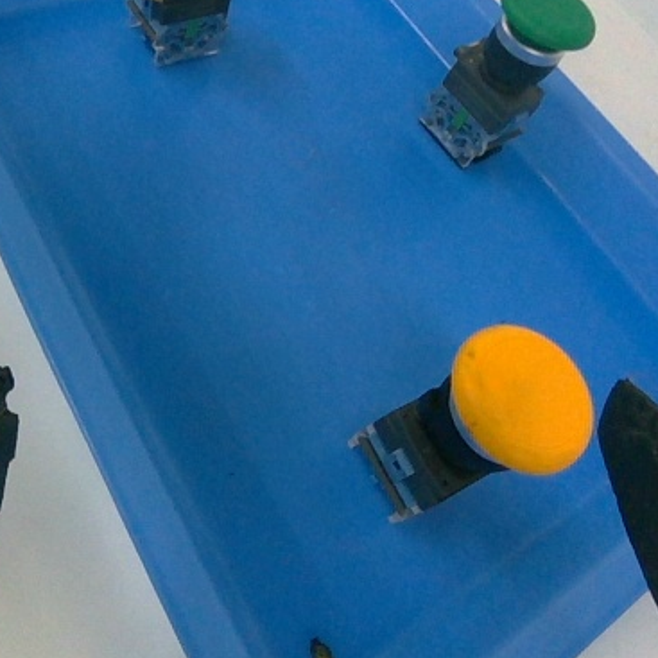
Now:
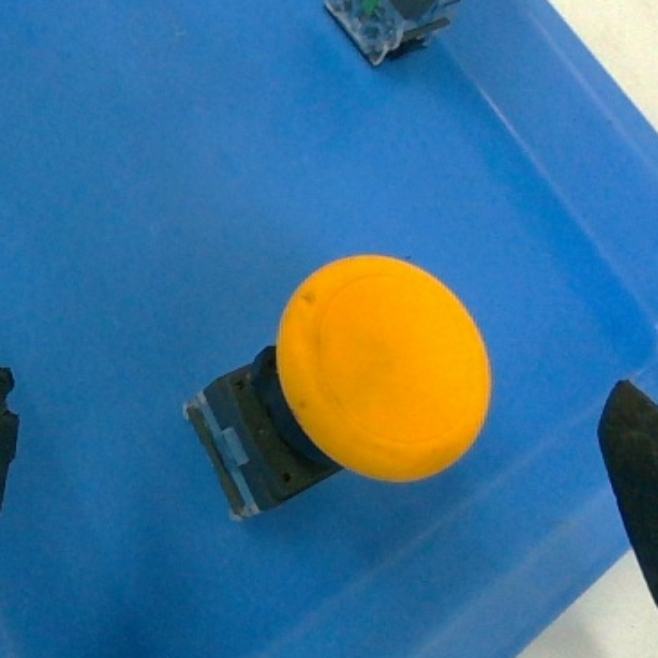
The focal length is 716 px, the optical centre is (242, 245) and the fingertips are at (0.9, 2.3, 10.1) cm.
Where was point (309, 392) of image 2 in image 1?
[477, 415]
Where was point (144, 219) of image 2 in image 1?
[302, 297]
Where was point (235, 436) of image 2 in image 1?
[403, 455]
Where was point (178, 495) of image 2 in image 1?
[349, 503]
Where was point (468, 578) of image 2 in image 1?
[570, 568]
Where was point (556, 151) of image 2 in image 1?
[613, 232]
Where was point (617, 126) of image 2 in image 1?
out of view
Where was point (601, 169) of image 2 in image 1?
[651, 246]
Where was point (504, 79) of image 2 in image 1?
[567, 175]
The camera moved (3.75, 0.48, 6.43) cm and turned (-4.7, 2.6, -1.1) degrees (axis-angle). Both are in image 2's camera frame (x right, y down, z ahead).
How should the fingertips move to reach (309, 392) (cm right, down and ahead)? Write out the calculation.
Match in image 1: (477, 415)
Lens distortion: small
Corrected for the turn = (477, 415) rotated by (4.7, -2.6, 1.1) degrees = (435, 356)
Shift in x = 435 - 309 = 126 px
Pixels from centre = 435 - 242 = 193 px
Depth = (focal length * move right - pixels from centre * move ahead) / shift = (716 * 3.75 - 193 * 6.43) / 126 = (2685 - 1240.99) / 126 = 1444.01 / 126 = 11.5 cm
Right of the camera = (x - centre x) * depth / focal length = (309 - 242) * 11.5 / 716 = 1.1 cm
Down from the camera = (y - centre y) * depth / focal length = (392 - 245) * 11.5 / 716 = 2.4 cm
Offset = (right, down, depth) - fingertips = (1.1, 2.4, 11.5) - (0.9, 2.3, 10.1) = (0.2, 0.1, 1.4) cm
If I closed now, would that point be between the fingertips? maybe
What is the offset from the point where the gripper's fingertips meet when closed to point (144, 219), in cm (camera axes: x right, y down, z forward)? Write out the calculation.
Match in image 1: (302, 297)
Lens distortion: small
Corrected for the turn = (302, 297) rotated by (4.7, -2.6, 1.1) degrees = (269, 239)
Shift in x = 269 - 144 = 125 px
Pixels from centre = 269 - 242 = 27 px
Depth = (focal length * move right - pixels from centre * move ahead) / shift = (716 * 3.75 - 27 * 6.43) / 125 = (2685 - 173.61) / 125 = 2511.39 / 125 = 20.1 cm
Right of the camera = (x - centre x) * depth / focal length = (144 - 242) * 20.1 / 716 = -2.8 cm
Down from the camera = (y - centre y) * depth / focal length = (219 - 245) * 20.1 / 716 = -0.7 cm
Offset = (right, down, depth) - fingertips = (-2.8, -0.7, 20.1) - (0.9, 2.3, 10.1) = (-3.7, -3.0, 10.0) cm
If I closed now, would that point be between the fingertips? no
